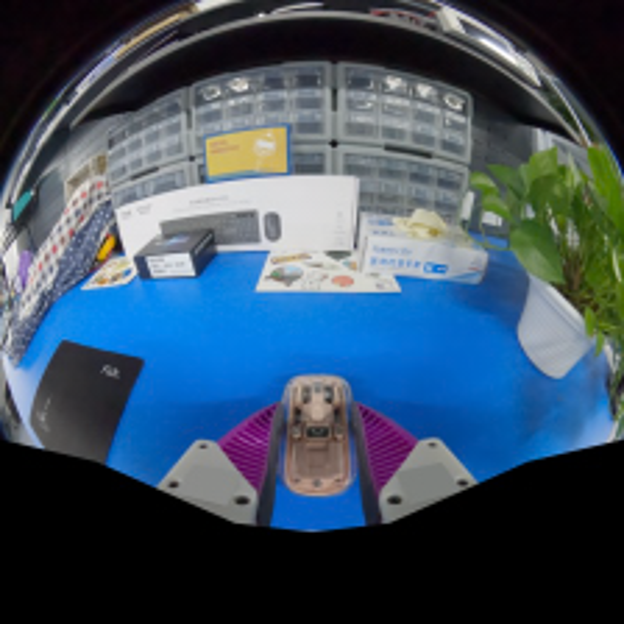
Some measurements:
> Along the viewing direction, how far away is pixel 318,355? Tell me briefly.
Somewhere near 25.2 centimetres.
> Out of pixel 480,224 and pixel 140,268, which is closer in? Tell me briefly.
Pixel 140,268, it seems.
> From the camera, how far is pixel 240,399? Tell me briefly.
Looks like 20.8 centimetres.
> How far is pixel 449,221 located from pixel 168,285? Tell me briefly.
~58.1 centimetres
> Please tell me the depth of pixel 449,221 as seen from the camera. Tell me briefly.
45.1 centimetres.
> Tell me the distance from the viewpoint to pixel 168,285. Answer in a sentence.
The camera is 37.0 centimetres from pixel 168,285.
